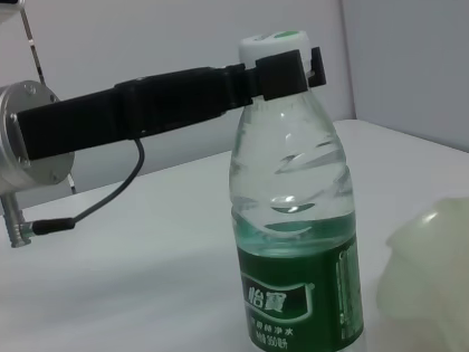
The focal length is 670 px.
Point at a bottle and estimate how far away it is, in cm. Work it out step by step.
Pixel: (289, 176)
Edge pixels: (238, 255), (356, 244)
Apparent size = sqrt((356 - 238)^2 + (255 - 244)^2) = 119 px
True size ≈ 5.7 cm
Depth = focal length * true size / apparent size = 670 * 5.7 / 119 = 32.1 cm
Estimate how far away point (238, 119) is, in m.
0.84
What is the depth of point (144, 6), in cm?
75.6
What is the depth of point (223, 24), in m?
0.79
